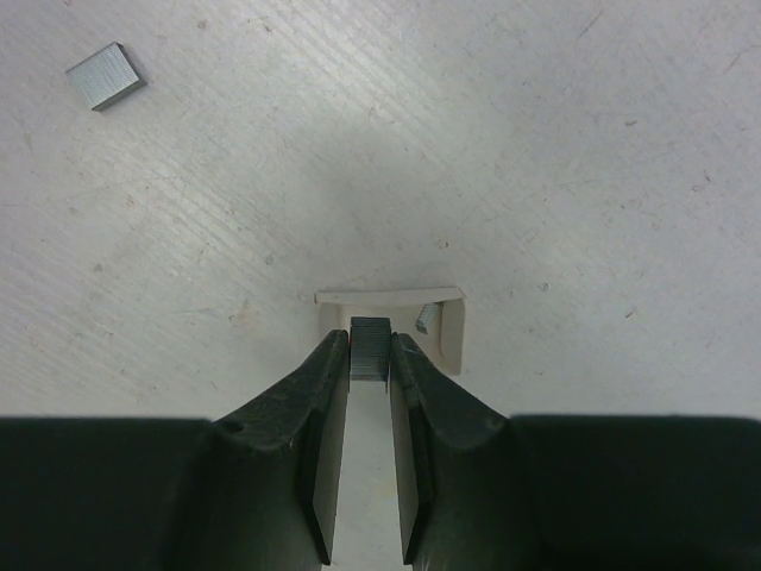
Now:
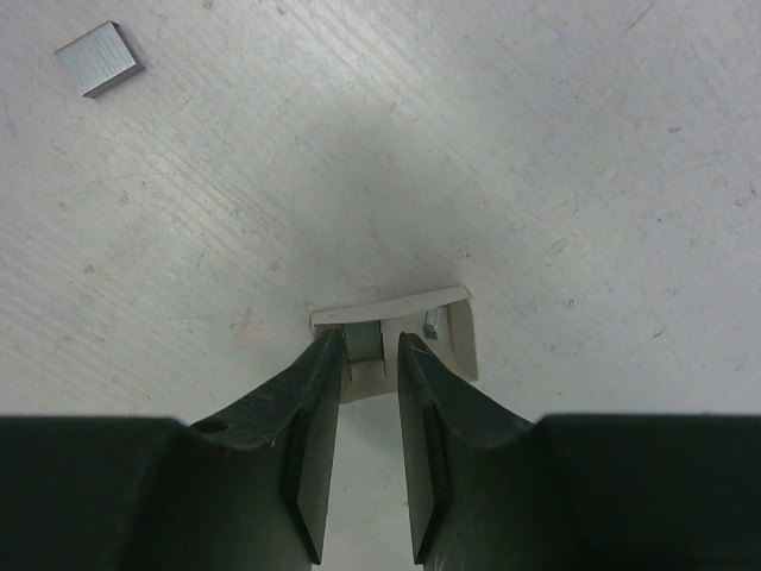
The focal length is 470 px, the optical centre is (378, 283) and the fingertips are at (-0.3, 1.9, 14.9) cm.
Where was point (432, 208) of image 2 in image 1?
[411, 202]
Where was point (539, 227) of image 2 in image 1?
[511, 217]
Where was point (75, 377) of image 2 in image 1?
[86, 370]
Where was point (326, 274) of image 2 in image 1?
[316, 266]
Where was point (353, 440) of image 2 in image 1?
[351, 424]
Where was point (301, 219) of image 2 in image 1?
[291, 216]
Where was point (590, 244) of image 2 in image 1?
[560, 231]
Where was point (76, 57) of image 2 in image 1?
[86, 75]
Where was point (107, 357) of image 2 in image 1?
[115, 351]
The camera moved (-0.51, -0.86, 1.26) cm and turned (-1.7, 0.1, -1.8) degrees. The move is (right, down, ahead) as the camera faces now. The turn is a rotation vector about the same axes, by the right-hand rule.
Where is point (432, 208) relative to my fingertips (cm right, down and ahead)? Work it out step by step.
Same point in image 1: (411, 202)
Lens distortion: small
Without the rotation = (411, 202) rotated by (1.7, -0.1, 1.8) degrees = (413, 189)
Parallax in x = 413 - 432 = -19 px
Pixels from centre = 413 - 378 = 35 px
Depth = (focal length * move right - pixels from centre * move ahead) / parallax = (470 * (-0.51) - 35 * 1.26) / (-19) = (-239.7 - 44.1) / (-19) = -283.8 / (-19) = 14.9 cm
Right of the camera = (x - centre x) * depth / focal length = (432 - 378) * 14.9 / 470 = 1.7 cm
Down from the camera = (y - centre y) * depth / focal length = (208 - 283) * 14.9 / 470 = -2.4 cm
Offset = (right, down, depth) - fingertips = (1.7, -2.4, 14.9) - (-0.3, 1.9, 14.9) = (2.0, -4.3, 0.0) cm
Would closing now pinch that exact spot? no
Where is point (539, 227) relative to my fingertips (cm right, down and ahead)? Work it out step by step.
Same point in image 1: (511, 217)
Lens distortion: small
Without the rotation = (511, 217) rotated by (1.7, -0.1, 1.8) degrees = (513, 207)
Parallax in x = 513 - 539 = -26 px
Pixels from centre = 513 - 378 = 135 px
Depth = (focal length * move right - pixels from centre * move ahead) / parallax = (470 * (-0.51) - 135 * 1.26) / (-26) = (-239.7 - 170.1) / (-26) = -409.8 / (-26) = 15.8 cm
Right of the camera = (x - centre x) * depth / focal length = (539 - 378) * 15.8 / 470 = 5.4 cm
Down from the camera = (y - centre y) * depth / focal length = (227 - 283) * 15.8 / 470 = -1.9 cm
Offset = (right, down, depth) - fingertips = (5.4, -1.9, 15.8) - (-0.3, 1.9, 14.9) = (5.7, -3.8, 0.9) cm
Would closing now pinch that exact spot? no
